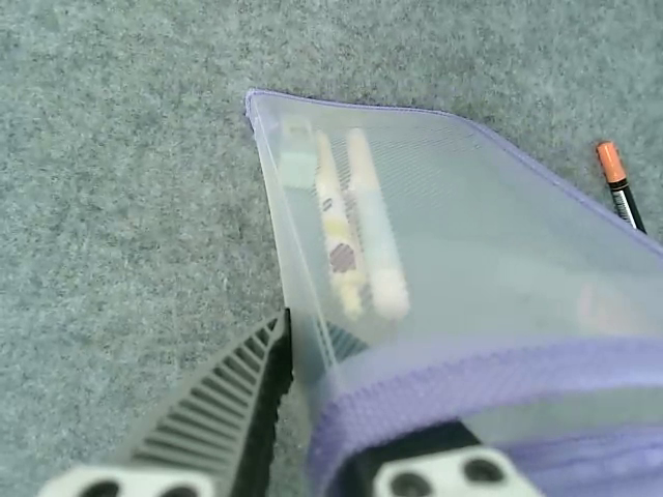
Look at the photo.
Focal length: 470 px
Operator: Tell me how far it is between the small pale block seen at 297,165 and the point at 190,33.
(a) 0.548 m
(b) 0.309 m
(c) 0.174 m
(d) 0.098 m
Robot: d
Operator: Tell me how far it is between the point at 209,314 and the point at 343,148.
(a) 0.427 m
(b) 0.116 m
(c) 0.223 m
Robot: b
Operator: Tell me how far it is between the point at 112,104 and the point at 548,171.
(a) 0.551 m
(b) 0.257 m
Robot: b
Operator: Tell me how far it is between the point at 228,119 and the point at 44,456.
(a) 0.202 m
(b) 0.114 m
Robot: a
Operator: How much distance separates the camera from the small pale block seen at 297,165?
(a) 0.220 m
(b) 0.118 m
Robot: a
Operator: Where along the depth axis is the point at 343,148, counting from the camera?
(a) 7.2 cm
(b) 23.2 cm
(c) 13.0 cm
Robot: b
